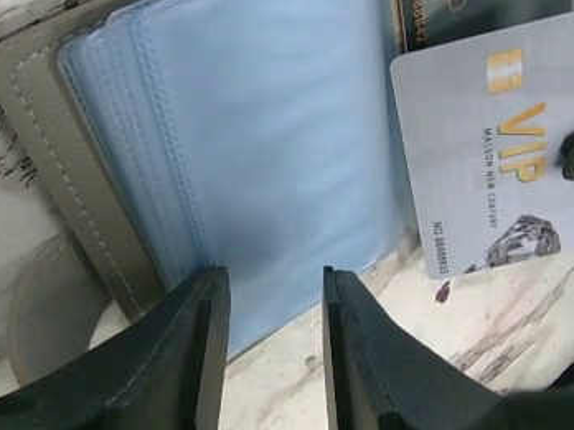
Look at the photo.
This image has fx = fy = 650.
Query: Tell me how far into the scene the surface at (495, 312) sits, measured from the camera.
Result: Somewhere near 26.9 centimeters.
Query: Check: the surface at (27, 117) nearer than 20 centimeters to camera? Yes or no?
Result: Yes
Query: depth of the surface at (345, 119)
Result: 15.1 centimeters, roughly.
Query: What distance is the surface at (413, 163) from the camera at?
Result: Around 17.1 centimeters.
